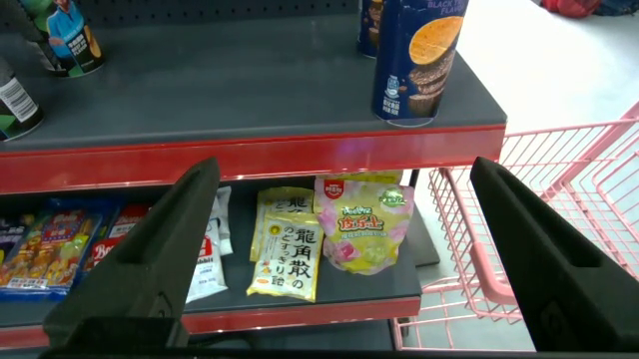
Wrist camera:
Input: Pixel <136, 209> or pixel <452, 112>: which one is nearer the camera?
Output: Pixel <136, 209> and pixel <452, 112> differ in depth, and the closer of them is pixel <452, 112>.
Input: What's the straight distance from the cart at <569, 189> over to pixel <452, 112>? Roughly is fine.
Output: Going straight from the cart at <569, 189> to pixel <452, 112> covers 55 centimeters.
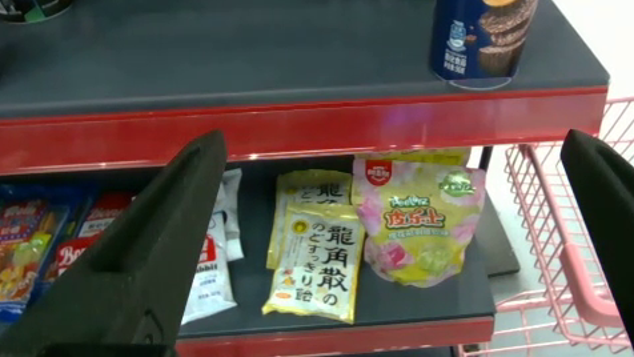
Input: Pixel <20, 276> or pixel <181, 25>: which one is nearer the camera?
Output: Pixel <20, 276> and pixel <181, 25> differ in depth, and the closer of them is pixel <181, 25>.
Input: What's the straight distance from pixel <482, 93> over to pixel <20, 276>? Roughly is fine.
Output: Going straight from pixel <482, 93> to pixel <20, 276> covers 72 centimeters.
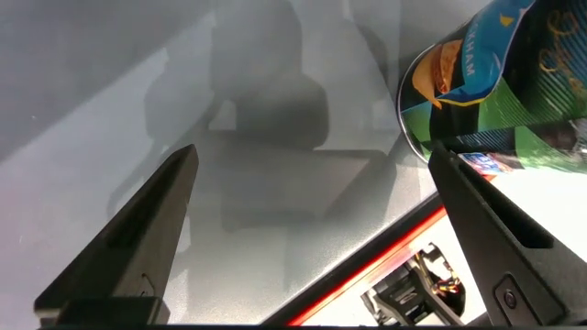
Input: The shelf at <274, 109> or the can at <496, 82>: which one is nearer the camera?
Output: The shelf at <274, 109> and the can at <496, 82> differ in depth, and the closer of them is the can.
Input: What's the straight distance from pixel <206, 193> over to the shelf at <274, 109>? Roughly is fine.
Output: Going straight from pixel <206, 193> to the shelf at <274, 109> covers 5 centimeters.
